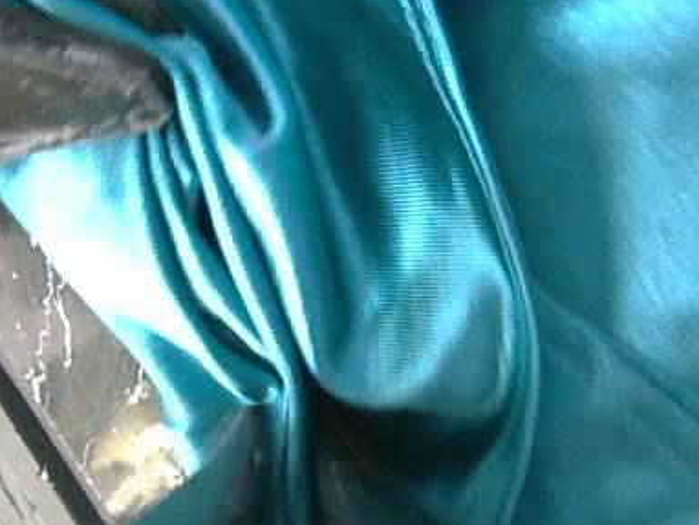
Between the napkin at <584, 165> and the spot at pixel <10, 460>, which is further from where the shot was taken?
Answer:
spot at pixel <10, 460>
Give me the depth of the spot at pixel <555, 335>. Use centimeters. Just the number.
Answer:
10.7
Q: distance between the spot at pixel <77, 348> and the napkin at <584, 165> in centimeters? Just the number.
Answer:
18.8
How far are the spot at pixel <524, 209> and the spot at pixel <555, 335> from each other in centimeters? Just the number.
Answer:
1.9
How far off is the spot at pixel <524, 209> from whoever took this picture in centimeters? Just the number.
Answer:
10.5
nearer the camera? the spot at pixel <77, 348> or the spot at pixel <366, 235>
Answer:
spot at pixel <366, 235>
